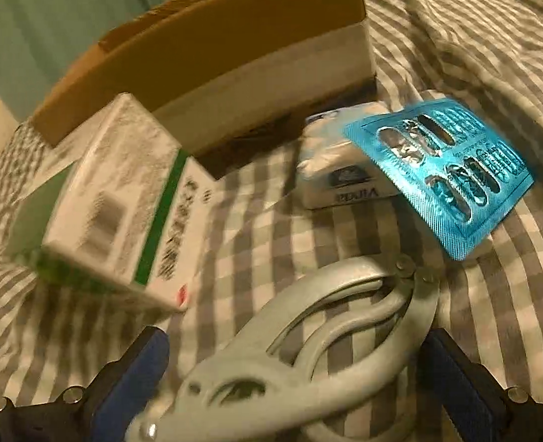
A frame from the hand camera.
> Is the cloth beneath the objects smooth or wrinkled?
It's wrinkled.
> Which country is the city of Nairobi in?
Kenya
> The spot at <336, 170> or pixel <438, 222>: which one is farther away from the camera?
spot at <336, 170>
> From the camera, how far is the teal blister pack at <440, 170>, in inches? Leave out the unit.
4.2
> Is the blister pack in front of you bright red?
No, it's blue.
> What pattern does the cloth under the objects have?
The cloth has a small dark-and-light checked pattern.
